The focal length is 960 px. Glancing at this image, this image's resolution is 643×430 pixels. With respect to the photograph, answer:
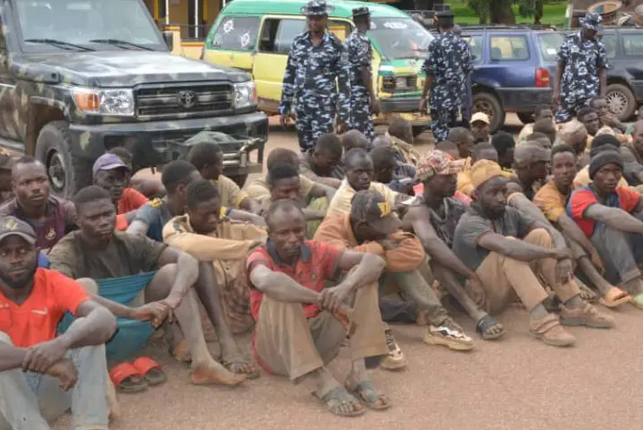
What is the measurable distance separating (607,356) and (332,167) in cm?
267

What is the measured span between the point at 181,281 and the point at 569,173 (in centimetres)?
296

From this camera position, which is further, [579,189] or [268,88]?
[268,88]

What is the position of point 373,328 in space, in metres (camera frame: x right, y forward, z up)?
(0.26, 4.66, -0.55)

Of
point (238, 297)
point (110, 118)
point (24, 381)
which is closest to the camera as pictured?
point (24, 381)

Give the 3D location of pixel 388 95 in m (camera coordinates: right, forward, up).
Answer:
(0.89, 12.73, 1.59)

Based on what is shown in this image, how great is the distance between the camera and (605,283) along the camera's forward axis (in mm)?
6155

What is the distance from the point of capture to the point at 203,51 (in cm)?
1533

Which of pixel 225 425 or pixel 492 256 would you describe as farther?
pixel 492 256

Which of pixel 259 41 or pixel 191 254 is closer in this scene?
pixel 191 254

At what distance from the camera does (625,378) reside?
4969 mm

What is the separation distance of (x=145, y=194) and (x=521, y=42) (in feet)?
30.3

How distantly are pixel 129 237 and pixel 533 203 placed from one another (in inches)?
108

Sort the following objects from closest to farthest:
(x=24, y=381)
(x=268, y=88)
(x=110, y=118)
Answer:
(x=24, y=381) → (x=110, y=118) → (x=268, y=88)

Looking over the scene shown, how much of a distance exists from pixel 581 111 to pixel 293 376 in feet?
19.5

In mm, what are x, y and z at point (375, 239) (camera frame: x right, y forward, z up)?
(298, 5271, -137)

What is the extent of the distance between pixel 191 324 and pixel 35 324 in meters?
0.97

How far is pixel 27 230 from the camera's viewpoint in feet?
13.0

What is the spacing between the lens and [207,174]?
6.29 meters

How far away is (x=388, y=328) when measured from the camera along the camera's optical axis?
530 centimetres

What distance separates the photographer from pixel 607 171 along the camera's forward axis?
6223mm

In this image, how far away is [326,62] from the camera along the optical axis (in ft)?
30.3

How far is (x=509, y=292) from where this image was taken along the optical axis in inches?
225
